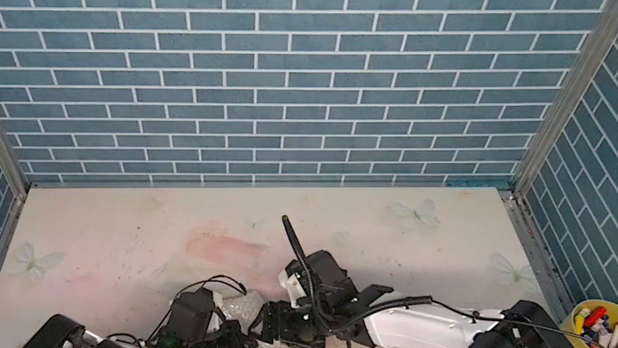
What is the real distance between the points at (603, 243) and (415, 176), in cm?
41.4
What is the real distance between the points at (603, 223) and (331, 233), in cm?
51.4
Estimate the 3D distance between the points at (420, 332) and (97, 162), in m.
0.880
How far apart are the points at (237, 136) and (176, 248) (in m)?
0.282
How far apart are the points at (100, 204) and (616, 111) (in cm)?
105.7
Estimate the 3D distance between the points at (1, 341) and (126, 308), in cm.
23.6
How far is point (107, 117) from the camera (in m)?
1.125
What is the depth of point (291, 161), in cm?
122.6
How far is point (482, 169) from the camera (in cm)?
124.9
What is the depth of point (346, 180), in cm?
127.2
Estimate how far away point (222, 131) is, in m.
1.146
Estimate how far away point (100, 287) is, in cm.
105.7
